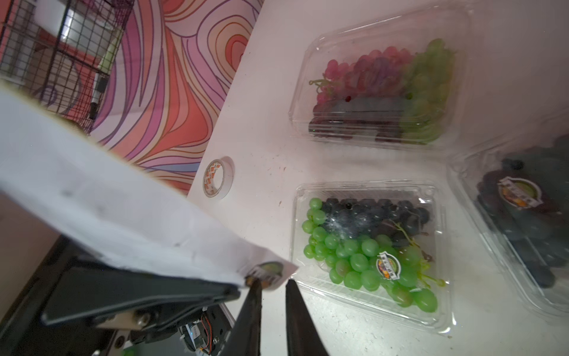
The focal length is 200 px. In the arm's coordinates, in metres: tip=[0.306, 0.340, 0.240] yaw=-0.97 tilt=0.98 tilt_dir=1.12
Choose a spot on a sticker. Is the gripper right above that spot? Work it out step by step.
Sticker: pixel (388, 262)
Where the gripper would land: (365, 271)
Gap right in the image ~ 0.026 m
Gap up in the image ~ 0.009 m
Image right, in the arm's axes = (cos(yaw), sin(yaw)) = (cos(-0.97), sin(-0.97)) = (0.565, -0.825)
Image up, in the arm's axes = (-sin(yaw), cos(yaw)) = (0.825, 0.565)
Move = gap right * image right + gap up * image up = 0.026 * (0.565, -0.825) + 0.009 * (0.825, 0.565) = (0.022, -0.016) m
Target = tip + move = (0.306, 0.340) + (0.022, -0.016) = (0.328, 0.324) m
Length of the move = sqrt(0.022**2 + (-0.016)**2) = 0.027 m
Lined up (within 0.02 m)? 0.027 >= 0.02, so no
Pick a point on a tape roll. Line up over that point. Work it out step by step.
Tape roll: pixel (218, 176)
Where the gripper would land: (365, 271)
Gap right in the image ~ -0.338 m
Gap up in the image ~ 0.188 m
Image right, in the arm's axes = (cos(yaw), sin(yaw)) = (cos(-0.97), sin(-0.97)) = (0.565, -0.825)
Image up, in the arm's axes = (-sin(yaw), cos(yaw)) = (0.825, 0.565)
Move = gap right * image right + gap up * image up = -0.338 * (0.565, -0.825) + 0.188 * (0.825, 0.565) = (-0.036, 0.385) m
Target = tip + move = (0.306, 0.340) + (-0.036, 0.385) = (0.270, 0.725) m
Length of the move = sqrt((-0.036)**2 + 0.385**2) = 0.387 m
Lined up before the move (within 0.02 m)? 0.387 >= 0.02, so no
